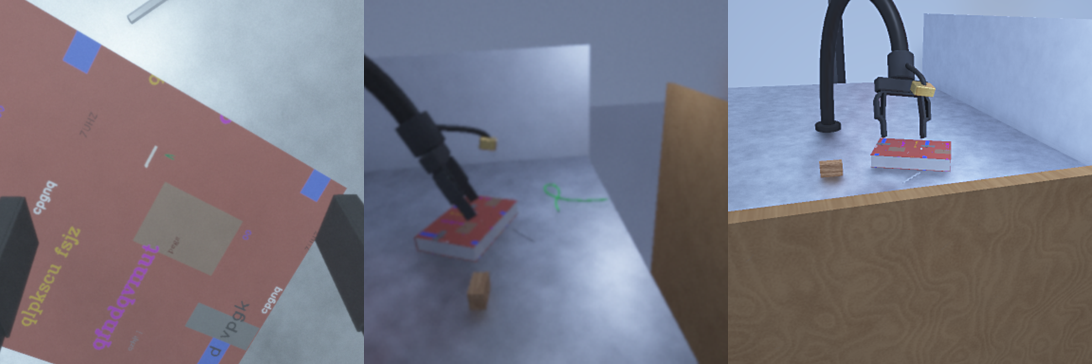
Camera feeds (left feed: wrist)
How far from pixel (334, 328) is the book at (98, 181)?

about 20cm

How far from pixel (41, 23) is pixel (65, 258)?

about 10cm

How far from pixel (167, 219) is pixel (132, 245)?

about 2cm

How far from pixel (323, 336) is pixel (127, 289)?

about 15cm

